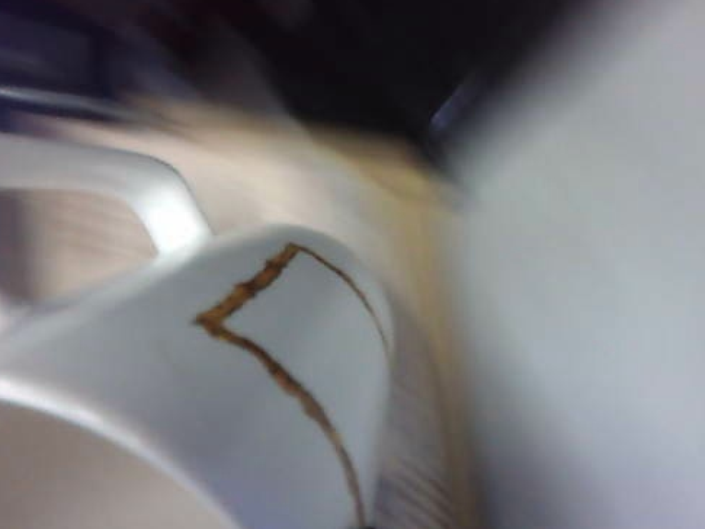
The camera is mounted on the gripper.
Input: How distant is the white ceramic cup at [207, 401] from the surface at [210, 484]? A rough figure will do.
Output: 13 millimeters.
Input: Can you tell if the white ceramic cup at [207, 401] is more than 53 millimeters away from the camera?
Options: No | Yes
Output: Yes
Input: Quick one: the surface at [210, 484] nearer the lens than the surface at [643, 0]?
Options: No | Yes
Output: Yes
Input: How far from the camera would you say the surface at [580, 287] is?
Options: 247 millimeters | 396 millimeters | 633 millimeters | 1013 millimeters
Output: 247 millimeters
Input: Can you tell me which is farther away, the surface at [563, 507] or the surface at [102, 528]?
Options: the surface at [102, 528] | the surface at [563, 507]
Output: the surface at [563, 507]
